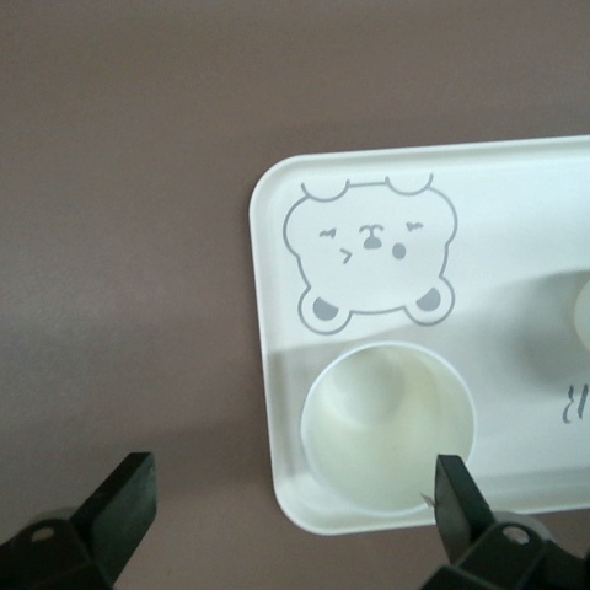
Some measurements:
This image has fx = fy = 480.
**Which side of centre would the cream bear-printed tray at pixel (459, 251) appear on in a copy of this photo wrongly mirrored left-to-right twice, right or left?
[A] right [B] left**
A

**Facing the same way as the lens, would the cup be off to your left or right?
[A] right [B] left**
A

